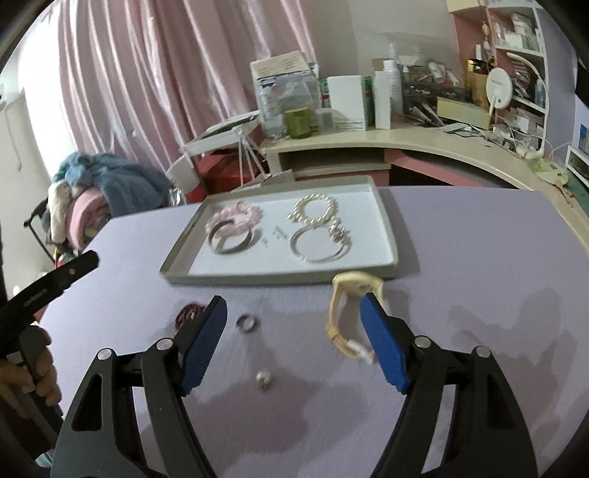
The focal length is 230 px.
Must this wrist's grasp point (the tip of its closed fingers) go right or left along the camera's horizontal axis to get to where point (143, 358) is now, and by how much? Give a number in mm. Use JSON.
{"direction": "left", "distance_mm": 55}

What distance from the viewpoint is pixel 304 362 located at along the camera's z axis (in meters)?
0.181

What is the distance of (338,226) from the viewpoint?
30.8cm

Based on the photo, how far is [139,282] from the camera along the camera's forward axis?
0.306 meters

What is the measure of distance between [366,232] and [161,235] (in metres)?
0.375

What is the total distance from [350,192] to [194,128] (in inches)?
35.67

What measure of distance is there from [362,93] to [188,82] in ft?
2.571

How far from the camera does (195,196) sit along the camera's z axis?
77.1cm

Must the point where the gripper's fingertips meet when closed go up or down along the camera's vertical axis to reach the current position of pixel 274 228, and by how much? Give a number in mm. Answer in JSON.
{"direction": "up", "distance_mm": 52}

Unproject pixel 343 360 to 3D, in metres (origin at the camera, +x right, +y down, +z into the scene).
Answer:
(0.043, 0.106, 0.175)

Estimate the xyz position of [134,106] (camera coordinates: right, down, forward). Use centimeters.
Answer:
(-83.2, -69.7, 81.2)

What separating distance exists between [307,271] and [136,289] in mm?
280

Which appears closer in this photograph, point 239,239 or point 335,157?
point 239,239

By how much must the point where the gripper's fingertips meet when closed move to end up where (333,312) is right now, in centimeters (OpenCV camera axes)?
(3.4, 2.9, 6.4)

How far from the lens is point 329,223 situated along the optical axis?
0.316 metres

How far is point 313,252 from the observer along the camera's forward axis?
0.281m

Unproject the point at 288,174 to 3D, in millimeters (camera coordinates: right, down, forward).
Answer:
(-16, -199, 673)

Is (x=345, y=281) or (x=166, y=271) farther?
(x=166, y=271)

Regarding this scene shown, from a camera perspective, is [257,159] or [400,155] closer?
[400,155]

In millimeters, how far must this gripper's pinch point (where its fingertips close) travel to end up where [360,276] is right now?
86

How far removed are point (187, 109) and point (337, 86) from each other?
0.695m

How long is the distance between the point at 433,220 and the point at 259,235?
9.97 inches

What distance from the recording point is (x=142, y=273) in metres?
0.321

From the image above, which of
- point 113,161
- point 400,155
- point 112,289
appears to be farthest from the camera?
point 113,161

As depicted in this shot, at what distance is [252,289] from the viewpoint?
10.09 inches

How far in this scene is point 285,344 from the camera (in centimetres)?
19.8

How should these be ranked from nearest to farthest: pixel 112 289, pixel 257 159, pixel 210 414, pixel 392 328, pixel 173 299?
pixel 392 328 → pixel 210 414 → pixel 173 299 → pixel 112 289 → pixel 257 159
